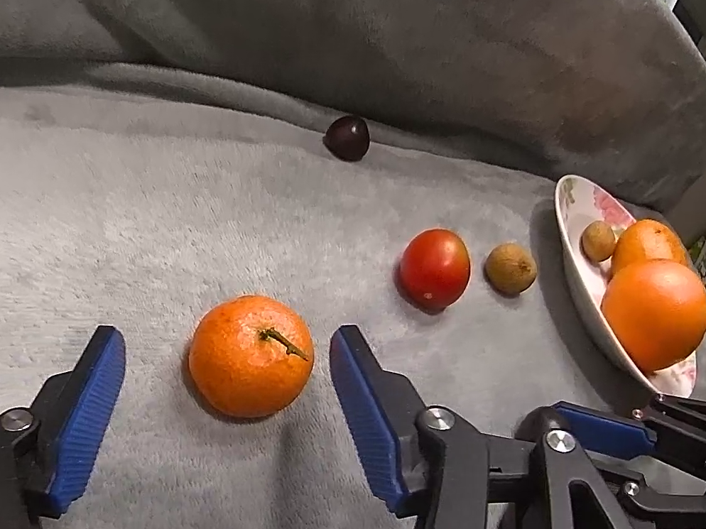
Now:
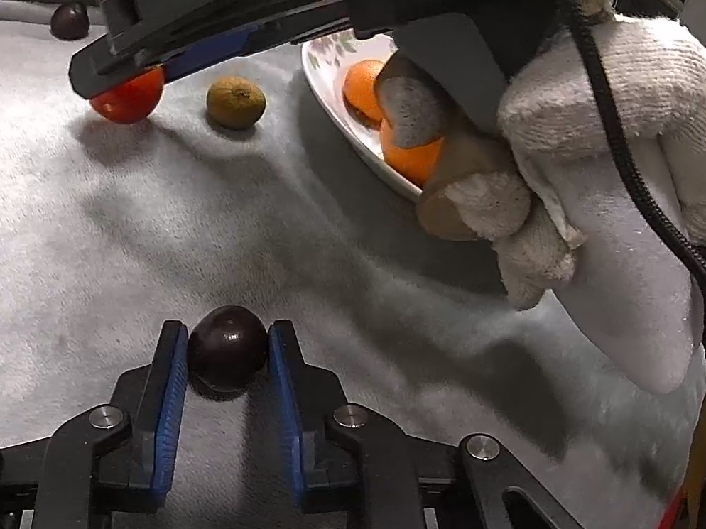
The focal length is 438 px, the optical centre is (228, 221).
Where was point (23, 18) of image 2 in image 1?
[290, 119]
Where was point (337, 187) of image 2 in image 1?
[569, 354]
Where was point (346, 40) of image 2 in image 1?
[569, 193]
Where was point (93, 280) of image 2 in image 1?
hidden
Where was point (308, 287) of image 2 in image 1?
hidden
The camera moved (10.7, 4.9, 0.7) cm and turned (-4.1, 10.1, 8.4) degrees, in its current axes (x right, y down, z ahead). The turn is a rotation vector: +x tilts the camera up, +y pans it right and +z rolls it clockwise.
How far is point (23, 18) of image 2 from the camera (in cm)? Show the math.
Match in image 1: (290, 119)
Lens distortion: too large to triangulate
Depth by eye ≈ 22.6 cm
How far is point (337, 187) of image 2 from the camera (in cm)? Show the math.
Match in image 1: (569, 354)
Lens distortion: too large to triangulate
Depth by eye ≈ 20.3 cm
